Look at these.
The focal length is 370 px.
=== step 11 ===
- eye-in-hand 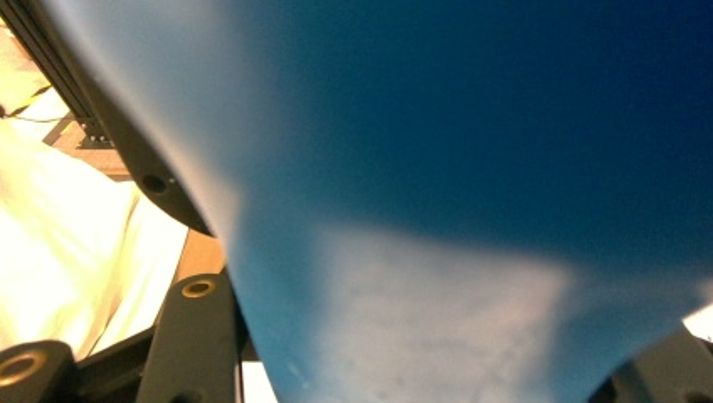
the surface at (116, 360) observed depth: 7.0 centimetres
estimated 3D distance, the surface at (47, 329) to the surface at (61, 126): 175.3 centimetres
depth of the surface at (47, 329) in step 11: 26.3 centimetres
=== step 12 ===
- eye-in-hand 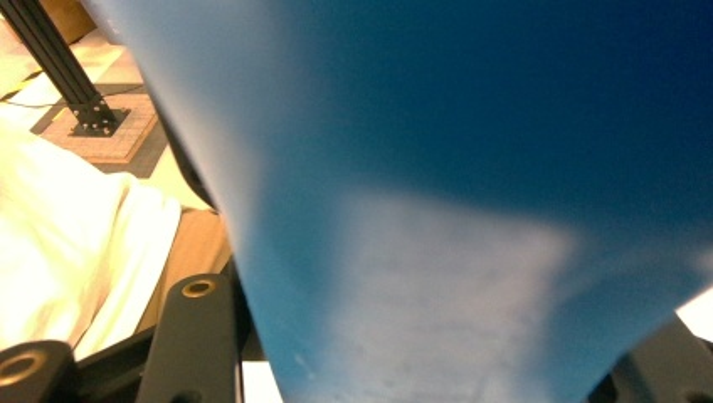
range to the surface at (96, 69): 183.0 centimetres
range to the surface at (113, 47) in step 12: 198.9 centimetres
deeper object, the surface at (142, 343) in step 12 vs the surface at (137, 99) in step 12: the surface at (137, 99) in step 12
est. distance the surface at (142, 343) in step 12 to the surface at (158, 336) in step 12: 1.3 centimetres
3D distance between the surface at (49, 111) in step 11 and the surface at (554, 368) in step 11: 221.3 centimetres
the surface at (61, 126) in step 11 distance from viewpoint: 159.0 centimetres
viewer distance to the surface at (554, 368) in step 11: 6.6 centimetres
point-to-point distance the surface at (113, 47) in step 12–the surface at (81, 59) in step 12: 17.0 centimetres
